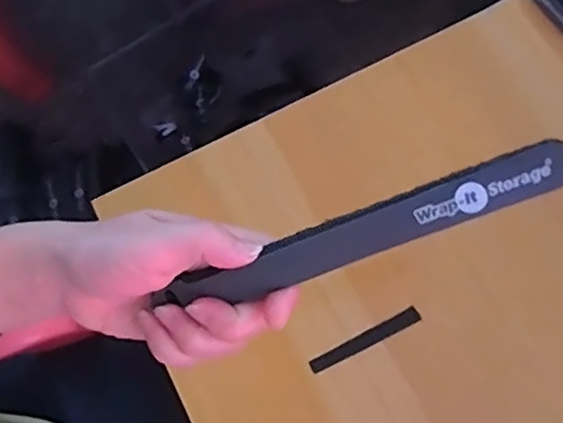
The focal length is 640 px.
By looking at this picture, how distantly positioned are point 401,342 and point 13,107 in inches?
32.12

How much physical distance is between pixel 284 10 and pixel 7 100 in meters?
0.451

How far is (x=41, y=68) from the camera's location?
0.977 metres

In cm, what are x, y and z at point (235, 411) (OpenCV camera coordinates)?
(-2.7, 11.7, 37.9)

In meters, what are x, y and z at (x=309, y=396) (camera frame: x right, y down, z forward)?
(0.016, 0.110, 0.383)

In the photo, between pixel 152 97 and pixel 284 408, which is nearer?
pixel 284 408

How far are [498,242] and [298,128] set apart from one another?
14.8cm

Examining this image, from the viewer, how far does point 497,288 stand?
39.5 cm

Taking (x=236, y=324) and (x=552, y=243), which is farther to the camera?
(x=552, y=243)

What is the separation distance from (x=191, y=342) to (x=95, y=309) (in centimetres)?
5.2

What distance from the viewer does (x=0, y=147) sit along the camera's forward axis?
2.985ft

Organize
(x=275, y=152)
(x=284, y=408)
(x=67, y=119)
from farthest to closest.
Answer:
(x=67, y=119) → (x=275, y=152) → (x=284, y=408)

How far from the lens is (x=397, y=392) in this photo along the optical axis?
1.248ft

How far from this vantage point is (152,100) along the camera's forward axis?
962 millimetres

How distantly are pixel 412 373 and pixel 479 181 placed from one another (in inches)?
6.33

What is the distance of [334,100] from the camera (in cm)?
42.6

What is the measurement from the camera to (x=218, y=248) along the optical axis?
0.287 meters

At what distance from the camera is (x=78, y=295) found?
30.8cm

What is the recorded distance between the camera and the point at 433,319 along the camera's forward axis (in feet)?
1.278

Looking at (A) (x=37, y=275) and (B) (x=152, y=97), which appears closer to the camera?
(A) (x=37, y=275)

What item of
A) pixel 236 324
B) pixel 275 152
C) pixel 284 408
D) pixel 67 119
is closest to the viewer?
pixel 236 324

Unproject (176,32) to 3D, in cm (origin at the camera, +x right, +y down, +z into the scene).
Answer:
(-15.2, -25.8, 91.6)

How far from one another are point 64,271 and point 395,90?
245 mm
